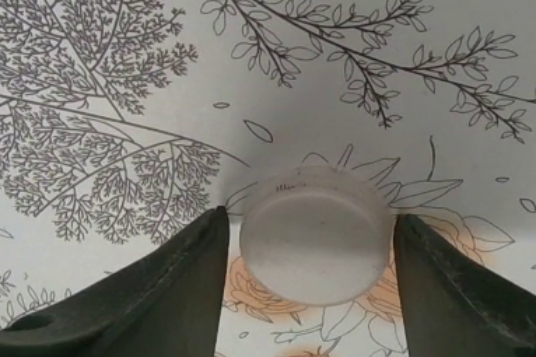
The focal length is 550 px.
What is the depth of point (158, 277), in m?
0.096
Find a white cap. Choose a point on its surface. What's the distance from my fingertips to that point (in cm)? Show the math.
Where the fingertips would meet: pixel (309, 224), depth ≈ 14.9 cm
White cap: pixel (315, 238), depth ≈ 13.9 cm
Forward = object depth - fingertip depth = 13.9 - 14.9 = -1.0 cm
Right of the fingertips ≈ 0.2 cm
Down from the fingertips ≈ 0.2 cm
Straight-line distance = √(forward² + right² + down²) = √((-1.0)² + 0.2² + 0.2²) = 1.0 cm
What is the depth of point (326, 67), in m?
0.129
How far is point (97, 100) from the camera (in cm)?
13.8
